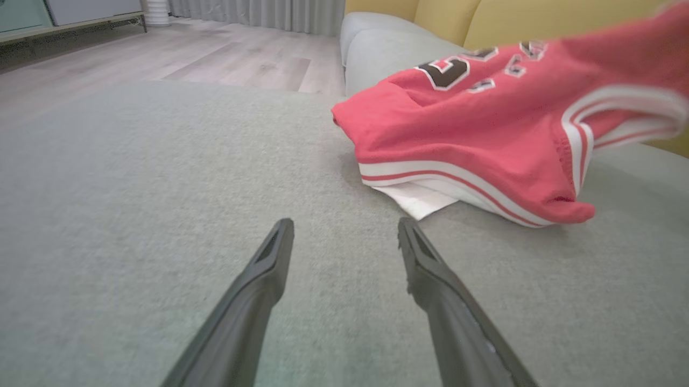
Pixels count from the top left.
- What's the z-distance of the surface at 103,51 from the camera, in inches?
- 63.9 in
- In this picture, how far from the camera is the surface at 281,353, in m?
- 0.119 m
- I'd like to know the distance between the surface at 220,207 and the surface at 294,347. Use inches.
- 4.0 in
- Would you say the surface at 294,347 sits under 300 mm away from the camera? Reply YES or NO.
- YES
